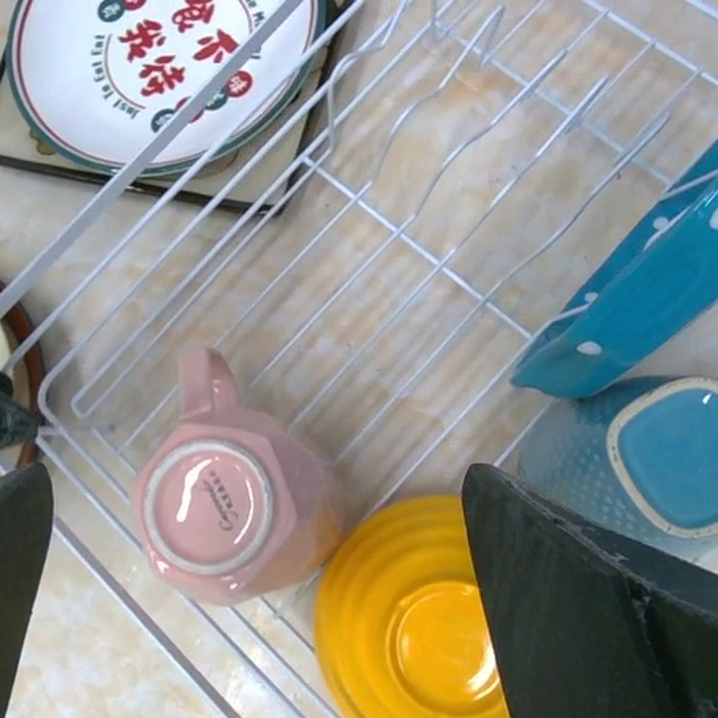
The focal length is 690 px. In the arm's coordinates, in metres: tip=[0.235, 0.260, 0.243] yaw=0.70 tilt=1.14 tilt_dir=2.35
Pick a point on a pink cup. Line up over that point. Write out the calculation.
Pink cup: pixel (239, 514)
Going straight down, the gripper lands at: (324, 522)
Offset right in the image ≈ -0.027 m
Offset up in the image ≈ 0.001 m
Image right, in the arm's axes = (cos(yaw), sin(yaw)) = (cos(0.70), sin(0.70)) = (0.765, 0.644)
Image up, in the arm's axes = (-sin(yaw), cos(yaw)) = (-0.644, 0.765)
Move = offset right × image right + offset up × image up = -0.027 × (0.765, 0.644) + 0.001 × (-0.644, 0.765) = (-0.021, -0.017) m
Target = tip + move = (0.235, 0.260) + (-0.021, -0.017) = (0.214, 0.243) m
Length of the move = √((-0.021)² + (-0.017)²) = 0.027 m
Lined up already (within 0.02 m)? 0.027 ≥ 0.02, so no
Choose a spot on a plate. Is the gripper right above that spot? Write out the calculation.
Plate: pixel (109, 59)
Going straight down, the gripper lands at: (324, 522)
Offset right in the image ≈ -0.136 m
Offset up in the image ≈ 0.292 m
Image right, in the arm's axes = (cos(yaw), sin(yaw)) = (cos(0.70), sin(0.70)) = (0.765, 0.644)
Image up, in the arm's axes = (-sin(yaw), cos(yaw)) = (-0.644, 0.765)
Move = offset right × image right + offset up × image up = -0.136 × (0.765, 0.644) + 0.292 × (-0.644, 0.765) = (-0.292, 0.136) m
Target = tip + move = (0.235, 0.260) + (-0.292, 0.136) = (-0.057, 0.396) m
Length of the move = √((-0.292)² + 0.136²) = 0.322 m
Lined up (within 0.02 m)? 0.322 ≥ 0.02, so no
